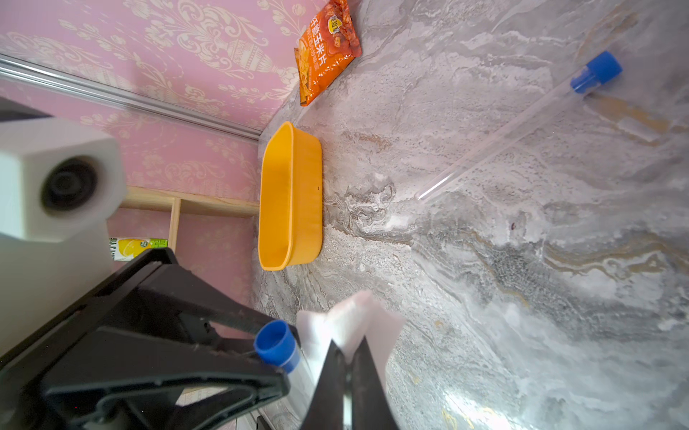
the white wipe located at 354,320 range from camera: 81 mm
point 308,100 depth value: 454 mm
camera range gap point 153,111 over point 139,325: 575 mm
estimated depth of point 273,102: 703 mm
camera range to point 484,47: 219 mm
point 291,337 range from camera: 107 mm
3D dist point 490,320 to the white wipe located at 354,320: 168 mm
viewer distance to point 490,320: 194 mm
